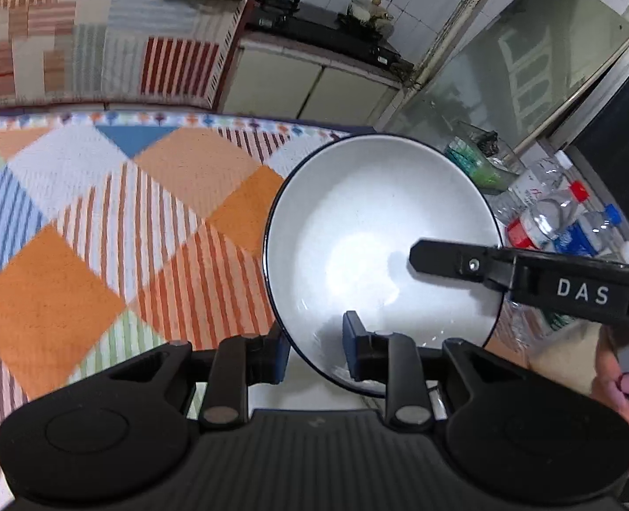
Does the point at (399, 96) lie farther from the camera than the point at (163, 20)?
=> Yes
Is the patchwork cloth located at (134, 244) at less than 200 mm from the camera?
=> No
Depth-wise, how much farther is the point at (531, 43) than the point at (199, 343)?
=> About 406 mm
Guess how far the point at (535, 137) is from the lens.
=> About 723 mm
